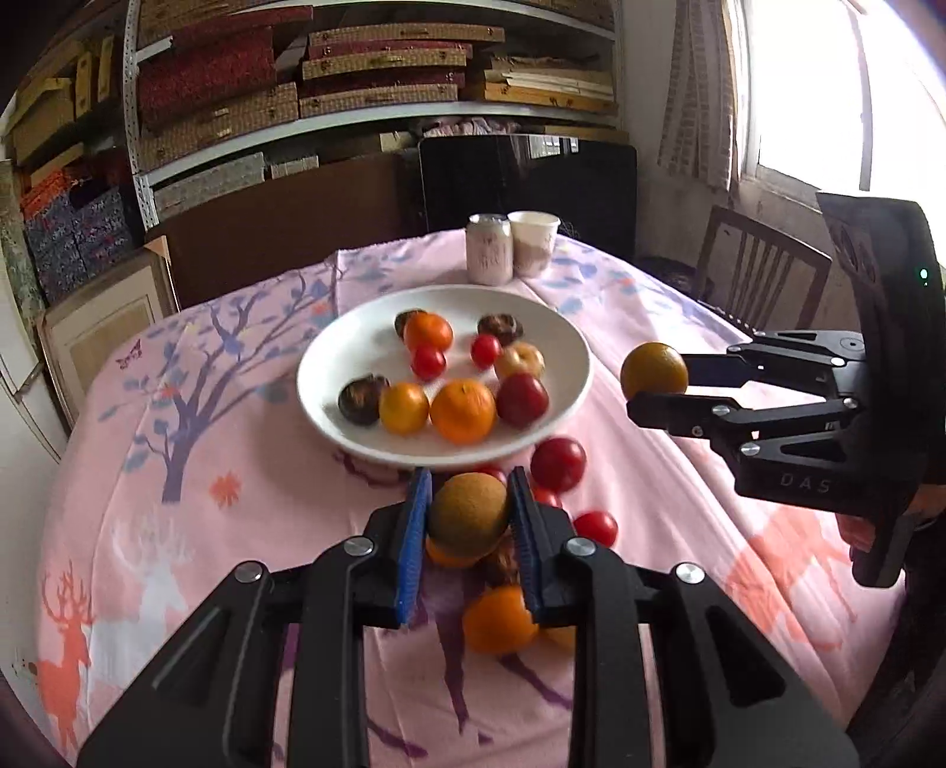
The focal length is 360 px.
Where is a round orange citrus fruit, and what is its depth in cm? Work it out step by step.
Location: (465, 406)
Endpoints: (462, 379), (462, 445)
Size in the image = 445 - 379 = 66 px
Real size ≈ 4.5 cm
Depth = focal length × real size / size in the image = 360 × 4.5 / 66 = 24.5 cm
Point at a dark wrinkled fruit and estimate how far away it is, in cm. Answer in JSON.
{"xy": [359, 398], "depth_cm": 27.0}
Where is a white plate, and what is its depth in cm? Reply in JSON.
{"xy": [359, 345], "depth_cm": 35.5}
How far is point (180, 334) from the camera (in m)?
0.417
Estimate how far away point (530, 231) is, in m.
0.448
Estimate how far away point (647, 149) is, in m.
1.205
